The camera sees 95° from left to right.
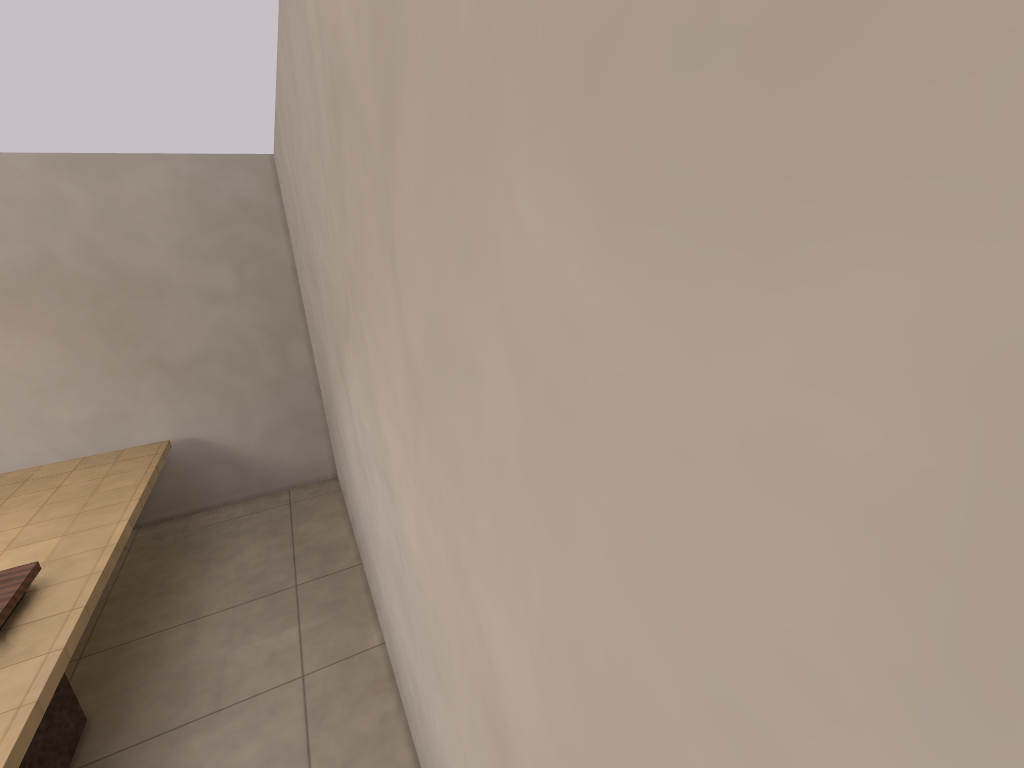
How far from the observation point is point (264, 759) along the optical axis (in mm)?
1934

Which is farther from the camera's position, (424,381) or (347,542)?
(347,542)

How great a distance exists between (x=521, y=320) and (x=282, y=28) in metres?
1.450

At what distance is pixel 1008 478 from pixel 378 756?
2.443m

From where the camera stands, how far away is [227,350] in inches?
139.20

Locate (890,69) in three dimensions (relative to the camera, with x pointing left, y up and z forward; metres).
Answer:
(-0.088, 0.073, 0.109)

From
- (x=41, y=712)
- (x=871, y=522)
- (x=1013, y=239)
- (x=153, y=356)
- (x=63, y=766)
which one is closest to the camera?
(x=1013, y=239)

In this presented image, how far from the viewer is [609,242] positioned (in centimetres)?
21.2

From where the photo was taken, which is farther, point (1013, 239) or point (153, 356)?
point (153, 356)

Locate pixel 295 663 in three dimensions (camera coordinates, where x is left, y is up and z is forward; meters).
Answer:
(1.088, -1.404, 2.363)

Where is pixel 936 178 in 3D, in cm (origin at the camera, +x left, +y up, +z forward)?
(-9.5, 4.6, 10.5)

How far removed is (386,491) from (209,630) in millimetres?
2277

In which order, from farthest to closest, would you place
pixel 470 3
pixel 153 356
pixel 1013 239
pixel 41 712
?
pixel 153 356
pixel 41 712
pixel 470 3
pixel 1013 239

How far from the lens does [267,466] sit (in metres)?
3.882

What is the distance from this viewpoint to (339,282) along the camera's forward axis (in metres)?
1.192

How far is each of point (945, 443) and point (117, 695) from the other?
3275mm

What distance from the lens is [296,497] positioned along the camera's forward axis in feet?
12.733

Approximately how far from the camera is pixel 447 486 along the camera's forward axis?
1.885 ft

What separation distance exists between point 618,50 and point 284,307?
3913mm

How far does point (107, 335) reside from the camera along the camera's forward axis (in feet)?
10.492

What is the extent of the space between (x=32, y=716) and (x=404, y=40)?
6.972 ft

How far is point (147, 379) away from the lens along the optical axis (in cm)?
336.3

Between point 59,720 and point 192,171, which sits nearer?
point 59,720
